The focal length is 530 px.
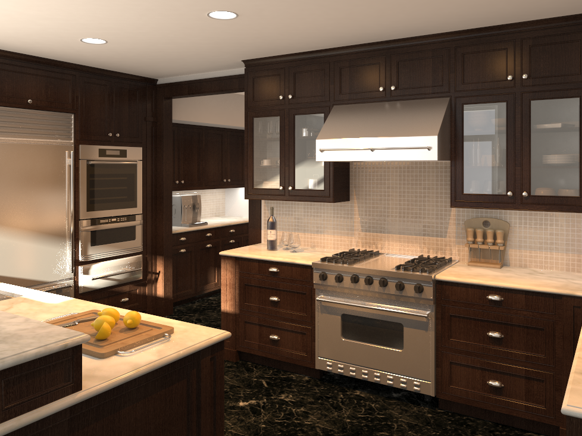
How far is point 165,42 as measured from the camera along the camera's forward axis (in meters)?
3.94

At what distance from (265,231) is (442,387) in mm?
2117

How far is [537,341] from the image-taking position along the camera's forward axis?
3.28 meters

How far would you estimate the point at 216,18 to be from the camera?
3286 millimetres

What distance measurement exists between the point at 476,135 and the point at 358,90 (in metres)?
0.98

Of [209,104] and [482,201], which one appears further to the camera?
[209,104]

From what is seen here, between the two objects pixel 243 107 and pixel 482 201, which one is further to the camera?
pixel 243 107

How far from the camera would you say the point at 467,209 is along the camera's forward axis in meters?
4.00

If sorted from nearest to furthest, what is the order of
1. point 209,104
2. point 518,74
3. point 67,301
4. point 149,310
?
point 67,301, point 518,74, point 149,310, point 209,104

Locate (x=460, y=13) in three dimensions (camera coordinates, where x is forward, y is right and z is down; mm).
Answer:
(3205, 1064, -1280)

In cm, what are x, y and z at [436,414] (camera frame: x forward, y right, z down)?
(360, 95, 128)

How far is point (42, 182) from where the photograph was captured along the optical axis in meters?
4.59

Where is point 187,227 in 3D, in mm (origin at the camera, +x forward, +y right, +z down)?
(6294, -1232, 110)

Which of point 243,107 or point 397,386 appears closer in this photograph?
point 397,386

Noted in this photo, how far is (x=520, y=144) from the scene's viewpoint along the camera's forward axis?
3.48 m

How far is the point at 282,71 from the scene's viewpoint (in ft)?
14.5

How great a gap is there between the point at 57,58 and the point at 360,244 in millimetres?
3119

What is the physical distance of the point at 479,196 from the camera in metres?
3.65

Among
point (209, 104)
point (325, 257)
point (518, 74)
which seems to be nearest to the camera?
point (518, 74)

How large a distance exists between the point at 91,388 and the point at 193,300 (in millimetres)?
4788

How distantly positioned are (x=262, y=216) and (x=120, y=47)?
1969 millimetres

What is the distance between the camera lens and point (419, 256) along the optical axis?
4.09 m

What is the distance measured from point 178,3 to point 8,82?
2.12m
